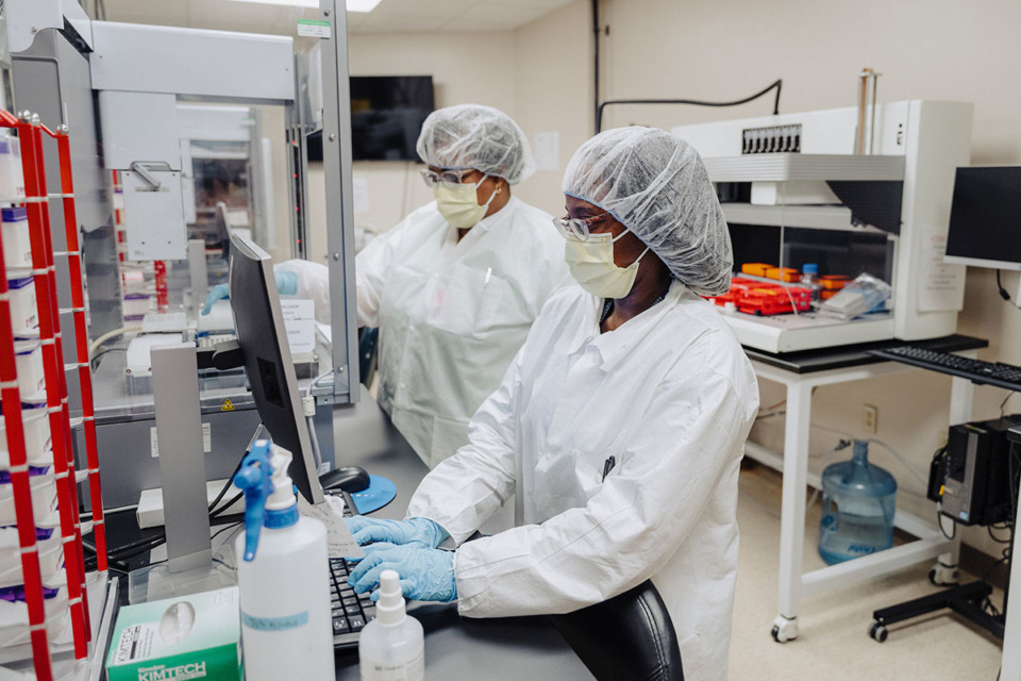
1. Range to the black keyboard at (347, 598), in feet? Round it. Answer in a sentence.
In this image, the depth of the black keyboard at (347, 598) is roughly 4 feet.
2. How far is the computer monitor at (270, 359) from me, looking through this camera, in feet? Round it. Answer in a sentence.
From the viewpoint of this photo, the computer monitor at (270, 359) is 4 feet away.
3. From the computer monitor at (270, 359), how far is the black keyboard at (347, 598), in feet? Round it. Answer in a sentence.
A string stretched from the computer monitor at (270, 359) to the black keyboard at (347, 598) would measure 1 foot.
